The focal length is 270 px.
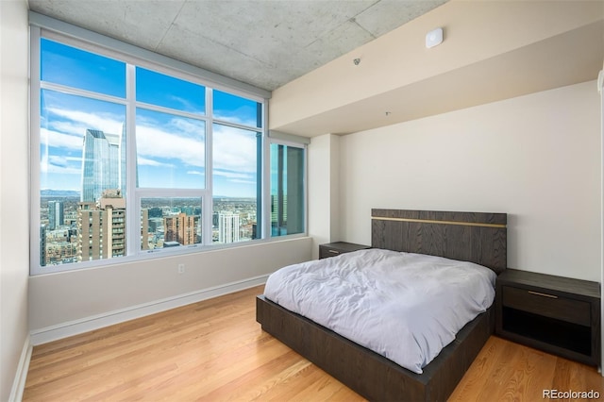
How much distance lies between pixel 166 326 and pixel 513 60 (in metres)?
3.90

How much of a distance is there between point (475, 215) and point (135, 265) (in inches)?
149

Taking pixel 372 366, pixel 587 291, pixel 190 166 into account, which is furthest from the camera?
pixel 190 166

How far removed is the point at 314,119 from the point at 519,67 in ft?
7.09

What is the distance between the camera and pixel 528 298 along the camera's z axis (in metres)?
2.34

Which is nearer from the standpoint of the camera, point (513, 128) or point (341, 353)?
point (341, 353)

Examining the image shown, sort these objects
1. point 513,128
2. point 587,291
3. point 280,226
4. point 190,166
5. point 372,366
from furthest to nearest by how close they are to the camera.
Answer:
point 280,226 > point 190,166 > point 513,128 > point 587,291 > point 372,366

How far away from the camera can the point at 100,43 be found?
2721mm

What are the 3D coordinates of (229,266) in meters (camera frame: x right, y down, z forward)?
(-0.99, 0.90, 3.70)

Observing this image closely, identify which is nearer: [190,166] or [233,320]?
[233,320]

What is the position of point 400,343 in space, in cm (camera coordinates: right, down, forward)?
(57, 83, 157)

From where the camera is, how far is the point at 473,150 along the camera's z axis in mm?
3197

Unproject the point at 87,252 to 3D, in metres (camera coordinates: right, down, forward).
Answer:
(-2.18, 0.52, 2.74)

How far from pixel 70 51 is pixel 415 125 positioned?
401cm

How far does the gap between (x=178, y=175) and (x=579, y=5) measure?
3.80m

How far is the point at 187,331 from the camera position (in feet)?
8.66

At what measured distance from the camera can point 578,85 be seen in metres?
2.53

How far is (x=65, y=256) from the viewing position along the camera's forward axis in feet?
8.64

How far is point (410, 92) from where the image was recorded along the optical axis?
2703mm

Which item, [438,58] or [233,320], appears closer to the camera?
[438,58]

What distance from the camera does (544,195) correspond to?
8.91ft

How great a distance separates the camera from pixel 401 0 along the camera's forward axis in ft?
7.38

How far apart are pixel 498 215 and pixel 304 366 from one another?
2.51 meters
